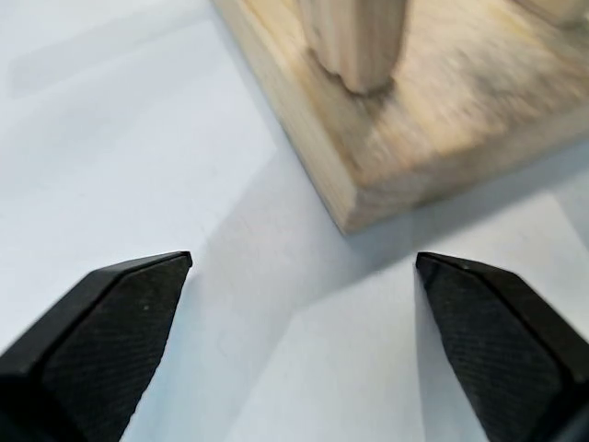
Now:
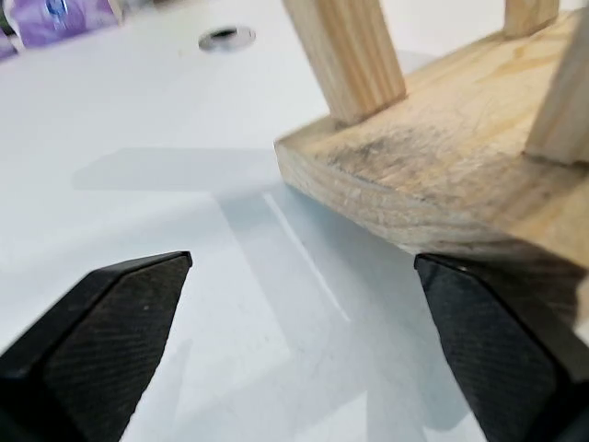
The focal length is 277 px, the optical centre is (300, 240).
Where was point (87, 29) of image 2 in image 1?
out of view
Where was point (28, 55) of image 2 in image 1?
out of view
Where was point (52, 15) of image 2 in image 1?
out of view
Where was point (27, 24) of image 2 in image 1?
out of view
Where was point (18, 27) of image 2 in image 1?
out of view
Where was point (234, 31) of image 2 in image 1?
out of view
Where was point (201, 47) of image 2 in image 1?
out of view
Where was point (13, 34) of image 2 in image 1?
out of view
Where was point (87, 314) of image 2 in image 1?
on the gripper
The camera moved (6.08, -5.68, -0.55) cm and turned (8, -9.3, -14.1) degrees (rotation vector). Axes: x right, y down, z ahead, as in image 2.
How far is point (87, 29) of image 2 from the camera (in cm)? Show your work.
Match in image 1: out of view, so can't triangulate
Depth ≈ 34.7 cm
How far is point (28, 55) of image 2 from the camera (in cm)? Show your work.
Match in image 1: out of view, so can't triangulate
Depth ≈ 33.8 cm
